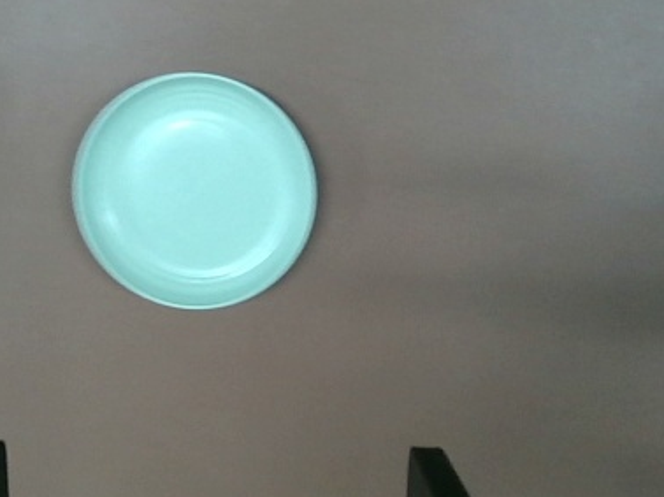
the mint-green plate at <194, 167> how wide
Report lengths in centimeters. 20.2 cm, roughly.
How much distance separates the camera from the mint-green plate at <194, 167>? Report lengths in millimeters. Its depth is about 579 mm.
